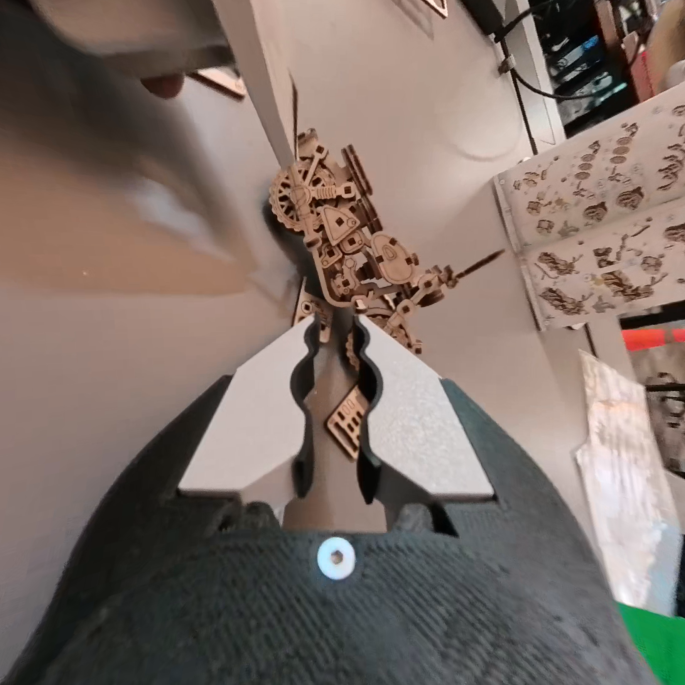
The distance from the camera to point 441,407 is 84 millimeters.
Seen from the camera, point 202,424 lies at a depth of 77 millimeters.
Of point 60,491 and point 358,201, the camera is farther from point 358,201.
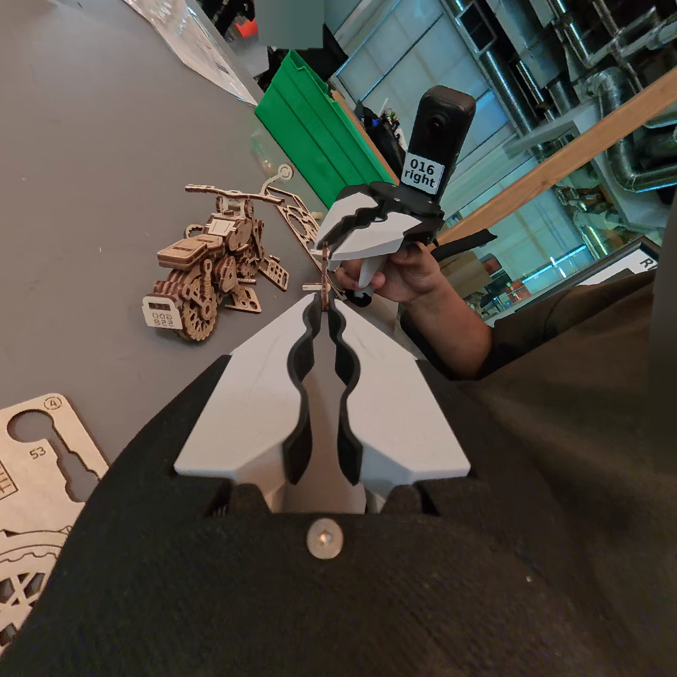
The distance from the camera to point 589,87 is 3065 millimeters.
Seen from the camera, point 72,430 lies at a depth of 107 millimeters.
Of point 580,651 and point 435,208, the camera is farther from point 435,208.
